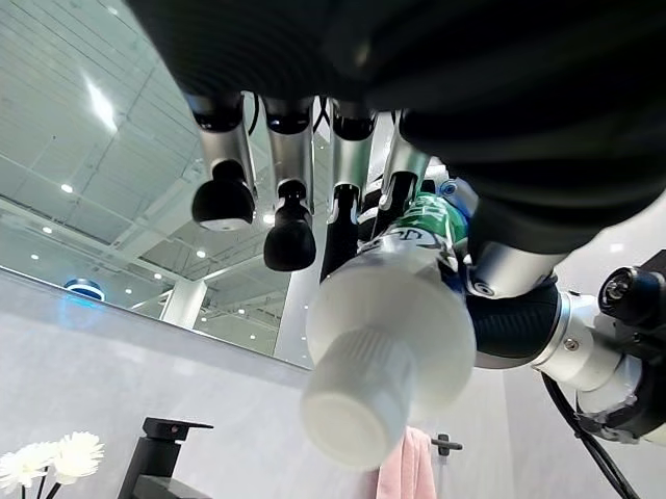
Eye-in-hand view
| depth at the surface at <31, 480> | 30.6 cm. |
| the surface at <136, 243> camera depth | 48.6 cm. |
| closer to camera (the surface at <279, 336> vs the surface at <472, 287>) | The surface at <472, 287>. |
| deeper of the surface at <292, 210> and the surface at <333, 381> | The surface at <292, 210>. |
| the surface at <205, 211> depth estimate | 11.6 cm. |
